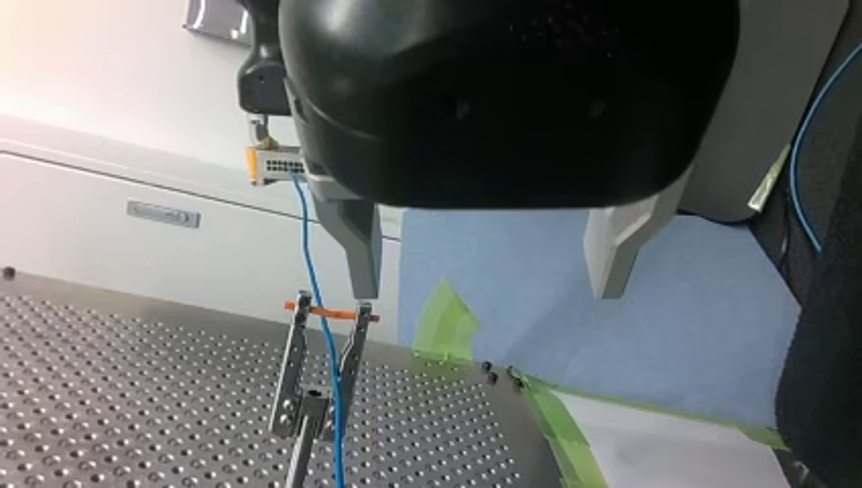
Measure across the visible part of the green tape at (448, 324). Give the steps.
True size: about 6.9 cm
Opposite edges: (424, 314), (477, 330)
Apparent size = sqrt((477 - 424)^2 + (330 - 314)^2) = 55 px
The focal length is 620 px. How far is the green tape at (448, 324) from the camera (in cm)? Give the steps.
Distance from the camera = focal length * true size / apparent size = 620 * 6.9 / 55 = 77.8 cm
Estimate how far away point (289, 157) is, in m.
0.423
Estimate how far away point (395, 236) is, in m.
1.129
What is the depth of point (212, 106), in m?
1.283
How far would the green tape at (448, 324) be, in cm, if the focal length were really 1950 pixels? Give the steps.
Distance from the camera = focal length * true size / apparent size = 1950 * 6.9 / 55 = 244.6 cm
